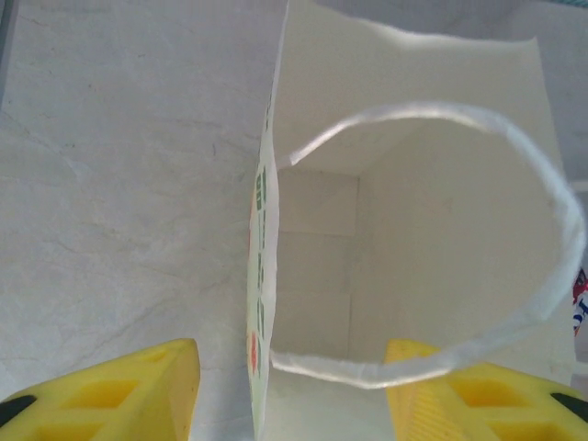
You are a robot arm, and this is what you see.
- What lateral offset do the fingertips have to make up to be aligned with the paper bag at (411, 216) (inches)? No need to be exact. Use a full sentence.
- I need to move sideways to line up with the paper bag, and the move is 4 in to the right.
- How far forward along the tool axis does the paper bag sit relative to the gripper's fingertips (inches)? No need to be exact. Use a full sentence.
- Along where the gripper points, the separation between its tips and the paper bag is 8 in.
